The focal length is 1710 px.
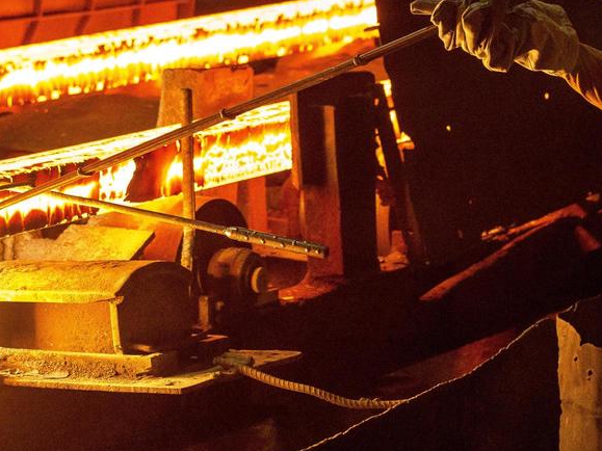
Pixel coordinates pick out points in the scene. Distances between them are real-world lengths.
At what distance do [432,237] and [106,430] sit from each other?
1.16 meters

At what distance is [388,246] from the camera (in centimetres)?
485

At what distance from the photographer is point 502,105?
4774mm

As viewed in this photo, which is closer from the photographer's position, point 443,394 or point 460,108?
point 443,394

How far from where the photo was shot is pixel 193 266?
159 inches

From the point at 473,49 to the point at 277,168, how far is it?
127 cm

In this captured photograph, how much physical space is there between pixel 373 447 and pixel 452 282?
159cm

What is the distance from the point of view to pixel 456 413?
348 cm

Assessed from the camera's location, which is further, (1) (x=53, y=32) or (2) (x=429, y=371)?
(1) (x=53, y=32)

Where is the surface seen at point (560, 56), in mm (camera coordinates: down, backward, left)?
(-334, -3387, -514)

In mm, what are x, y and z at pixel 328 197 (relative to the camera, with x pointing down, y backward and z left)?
(-72, -4456, -70)

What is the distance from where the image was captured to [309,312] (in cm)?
437

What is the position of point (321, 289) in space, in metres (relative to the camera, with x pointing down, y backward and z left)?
(0.17, -4.47, -0.05)

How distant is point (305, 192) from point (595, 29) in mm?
1102

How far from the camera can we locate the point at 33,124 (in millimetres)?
5605

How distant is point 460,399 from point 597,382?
520mm

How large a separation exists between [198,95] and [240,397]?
29.5 inches

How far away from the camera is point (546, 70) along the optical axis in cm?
339

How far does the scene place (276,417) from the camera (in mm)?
4188

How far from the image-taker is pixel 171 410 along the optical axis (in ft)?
13.1

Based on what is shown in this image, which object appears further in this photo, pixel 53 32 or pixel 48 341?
pixel 53 32

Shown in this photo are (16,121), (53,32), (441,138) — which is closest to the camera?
(441,138)

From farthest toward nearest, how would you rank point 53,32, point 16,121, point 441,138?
point 53,32 → point 16,121 → point 441,138
